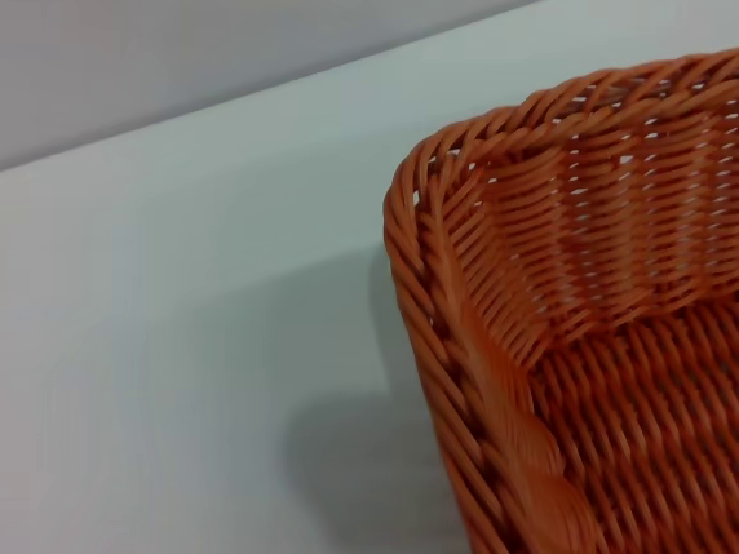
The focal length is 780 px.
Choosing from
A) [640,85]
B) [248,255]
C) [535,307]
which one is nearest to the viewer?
[640,85]

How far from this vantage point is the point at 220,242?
0.340 m

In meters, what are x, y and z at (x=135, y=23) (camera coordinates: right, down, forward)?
(-0.098, -0.106, 0.332)

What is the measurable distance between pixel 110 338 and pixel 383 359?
0.112 m

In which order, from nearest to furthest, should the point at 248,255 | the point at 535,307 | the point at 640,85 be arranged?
the point at 640,85, the point at 535,307, the point at 248,255

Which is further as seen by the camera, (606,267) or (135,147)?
(135,147)

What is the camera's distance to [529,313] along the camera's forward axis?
276 millimetres

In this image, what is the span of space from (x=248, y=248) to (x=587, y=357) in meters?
0.146

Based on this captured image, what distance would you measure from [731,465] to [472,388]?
0.122 metres

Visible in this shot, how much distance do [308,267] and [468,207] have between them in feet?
0.362

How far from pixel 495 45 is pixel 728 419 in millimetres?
205

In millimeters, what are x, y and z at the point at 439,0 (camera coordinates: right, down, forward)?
(33, -132, 381)

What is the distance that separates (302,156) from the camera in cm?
36.1

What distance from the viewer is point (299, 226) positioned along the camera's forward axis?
33.9 cm

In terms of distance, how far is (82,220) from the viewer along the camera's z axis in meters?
0.354

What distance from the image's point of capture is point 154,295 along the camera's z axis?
328 mm

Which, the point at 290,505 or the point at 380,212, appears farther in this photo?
the point at 380,212

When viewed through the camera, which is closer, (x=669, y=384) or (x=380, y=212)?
(x=669, y=384)

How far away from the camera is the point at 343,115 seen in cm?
37.1

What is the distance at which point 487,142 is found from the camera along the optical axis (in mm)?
221

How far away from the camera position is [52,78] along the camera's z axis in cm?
34.0

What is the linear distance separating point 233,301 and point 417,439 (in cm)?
9.7

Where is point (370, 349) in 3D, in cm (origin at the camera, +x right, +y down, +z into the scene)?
(0.0, 2.8, 30.3)
